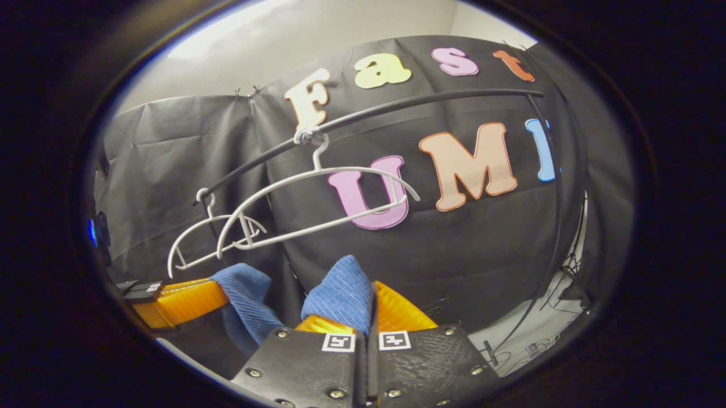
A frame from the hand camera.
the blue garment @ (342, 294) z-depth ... 10 centimeters.
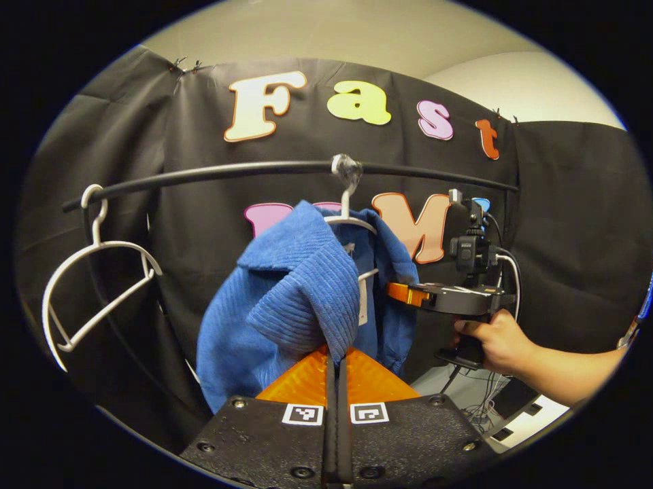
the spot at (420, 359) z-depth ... 82 centimeters.
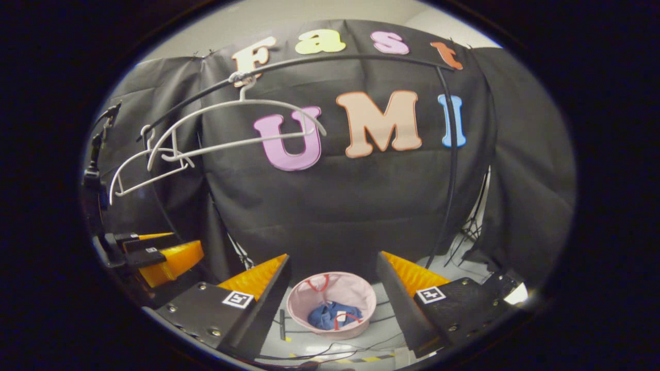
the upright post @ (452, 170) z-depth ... 35 centimeters.
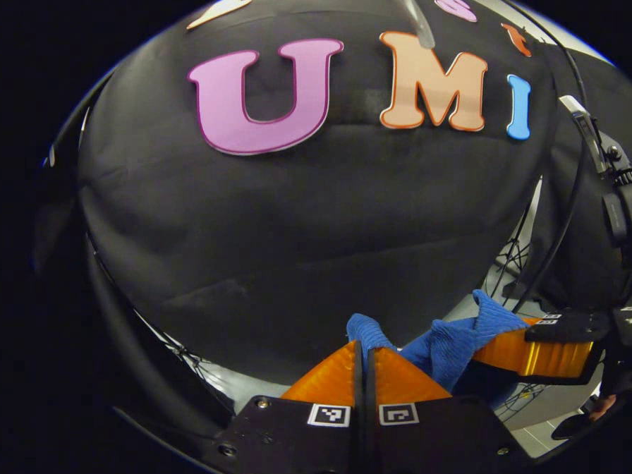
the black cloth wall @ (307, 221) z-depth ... 46 centimeters.
